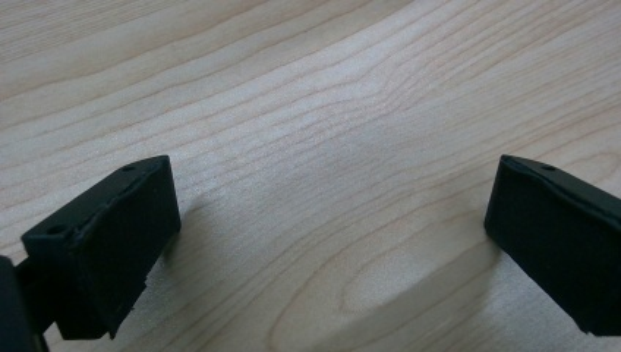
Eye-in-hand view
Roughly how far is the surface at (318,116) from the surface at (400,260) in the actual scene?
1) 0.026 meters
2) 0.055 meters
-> 2
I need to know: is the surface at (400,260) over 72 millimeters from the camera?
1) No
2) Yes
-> 2
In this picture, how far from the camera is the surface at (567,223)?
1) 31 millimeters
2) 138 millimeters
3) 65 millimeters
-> 3
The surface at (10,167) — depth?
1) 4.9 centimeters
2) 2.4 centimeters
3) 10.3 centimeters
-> 3
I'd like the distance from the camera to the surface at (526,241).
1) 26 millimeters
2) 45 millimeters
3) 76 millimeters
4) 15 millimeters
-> 3
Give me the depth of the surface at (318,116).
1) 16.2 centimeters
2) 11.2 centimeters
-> 2
